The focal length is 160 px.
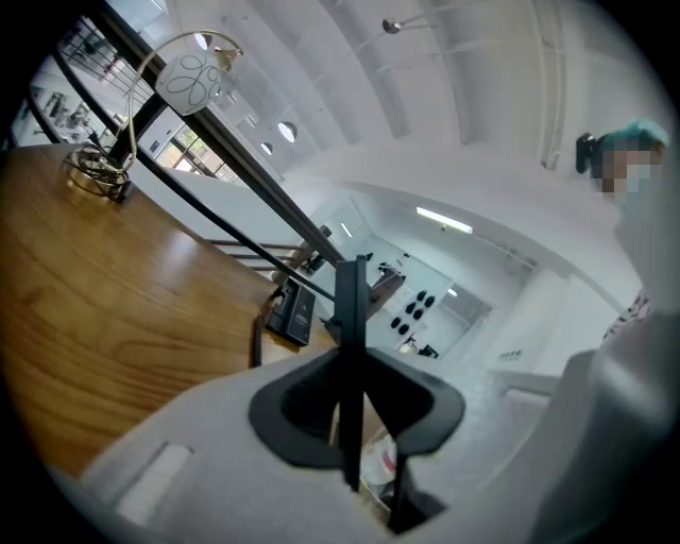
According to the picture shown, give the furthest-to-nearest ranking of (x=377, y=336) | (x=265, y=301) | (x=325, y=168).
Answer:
(x=325, y=168)
(x=377, y=336)
(x=265, y=301)

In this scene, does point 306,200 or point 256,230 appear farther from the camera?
point 306,200

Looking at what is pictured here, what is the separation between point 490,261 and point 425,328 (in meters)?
3.81

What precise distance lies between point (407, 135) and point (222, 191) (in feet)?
11.40

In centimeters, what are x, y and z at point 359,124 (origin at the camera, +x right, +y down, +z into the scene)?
(30.7, -350.9, 307.8)

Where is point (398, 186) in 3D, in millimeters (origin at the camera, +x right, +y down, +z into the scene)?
(706, -1139, 1979)

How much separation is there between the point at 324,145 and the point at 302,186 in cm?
166.2

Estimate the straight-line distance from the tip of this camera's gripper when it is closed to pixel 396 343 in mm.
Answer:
3339

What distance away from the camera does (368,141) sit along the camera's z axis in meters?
3.29

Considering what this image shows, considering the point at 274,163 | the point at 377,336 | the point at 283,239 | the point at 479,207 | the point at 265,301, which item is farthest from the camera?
the point at 274,163

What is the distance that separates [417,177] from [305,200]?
280.6cm

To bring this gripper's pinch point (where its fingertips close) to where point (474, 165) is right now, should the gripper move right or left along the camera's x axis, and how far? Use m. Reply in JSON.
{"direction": "right", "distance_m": 1.601}

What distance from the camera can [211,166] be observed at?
166.85 inches

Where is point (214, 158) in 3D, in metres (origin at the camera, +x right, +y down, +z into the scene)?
(-4.858, -4.089, 4.162)

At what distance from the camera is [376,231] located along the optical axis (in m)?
4.57

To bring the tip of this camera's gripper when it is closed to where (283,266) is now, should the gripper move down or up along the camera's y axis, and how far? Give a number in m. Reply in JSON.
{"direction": "up", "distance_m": 0.073}

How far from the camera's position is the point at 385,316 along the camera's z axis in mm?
3353

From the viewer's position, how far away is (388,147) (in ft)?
9.02

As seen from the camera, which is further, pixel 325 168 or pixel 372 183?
pixel 325 168

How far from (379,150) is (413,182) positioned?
64.95 inches

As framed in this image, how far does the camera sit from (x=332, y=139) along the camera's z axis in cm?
401.7

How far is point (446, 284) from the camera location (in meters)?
3.05

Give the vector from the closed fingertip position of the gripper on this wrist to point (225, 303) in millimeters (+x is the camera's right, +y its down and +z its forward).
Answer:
(-290, 24, 208)

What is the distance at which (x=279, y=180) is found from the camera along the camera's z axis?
19.040 ft

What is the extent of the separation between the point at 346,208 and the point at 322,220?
873 mm

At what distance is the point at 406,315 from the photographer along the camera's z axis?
10.346ft

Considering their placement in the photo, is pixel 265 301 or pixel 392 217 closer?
pixel 265 301
